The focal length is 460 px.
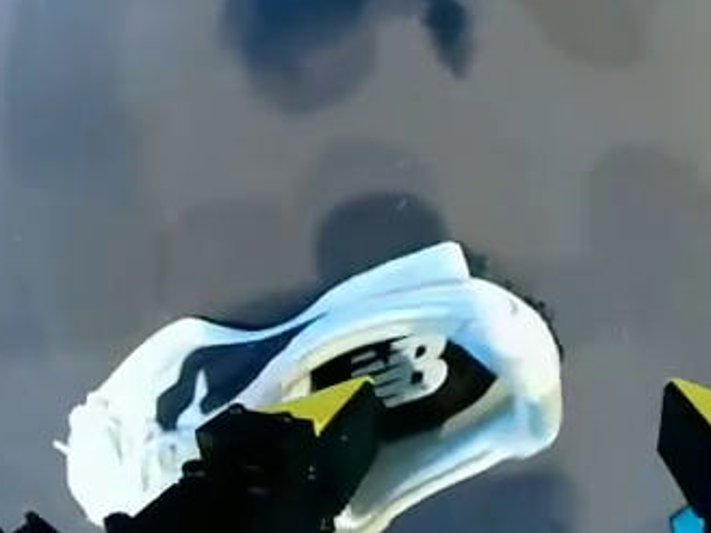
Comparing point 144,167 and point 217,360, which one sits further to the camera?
point 144,167

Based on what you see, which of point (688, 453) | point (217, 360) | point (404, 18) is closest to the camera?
point (688, 453)

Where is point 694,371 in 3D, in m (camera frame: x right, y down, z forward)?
(0.220, 0.079, 0.240)

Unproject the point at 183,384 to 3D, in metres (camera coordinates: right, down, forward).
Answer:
(-0.083, 0.054, 0.198)

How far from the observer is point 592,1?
21.8 centimetres

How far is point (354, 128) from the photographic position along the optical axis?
0.24 meters

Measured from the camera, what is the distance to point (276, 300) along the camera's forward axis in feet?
0.81

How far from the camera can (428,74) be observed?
9.06 inches

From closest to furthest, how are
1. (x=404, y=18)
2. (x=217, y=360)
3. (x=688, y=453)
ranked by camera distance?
(x=688, y=453), (x=217, y=360), (x=404, y=18)

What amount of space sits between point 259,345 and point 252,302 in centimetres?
5.8

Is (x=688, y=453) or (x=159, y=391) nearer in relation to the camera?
(x=688, y=453)

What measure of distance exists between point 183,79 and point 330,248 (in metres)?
0.13

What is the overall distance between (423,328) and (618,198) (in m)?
0.16

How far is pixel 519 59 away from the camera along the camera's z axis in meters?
0.23

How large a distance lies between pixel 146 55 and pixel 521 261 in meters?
0.26

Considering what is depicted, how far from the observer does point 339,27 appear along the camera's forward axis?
230 millimetres

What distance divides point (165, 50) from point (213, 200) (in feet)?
0.31

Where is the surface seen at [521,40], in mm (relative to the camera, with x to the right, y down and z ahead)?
(88, -130, 224)

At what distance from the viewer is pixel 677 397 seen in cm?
8.2

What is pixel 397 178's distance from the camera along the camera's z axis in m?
0.24

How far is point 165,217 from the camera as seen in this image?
0.25m

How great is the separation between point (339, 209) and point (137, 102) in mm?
142

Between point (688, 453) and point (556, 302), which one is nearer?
point (688, 453)
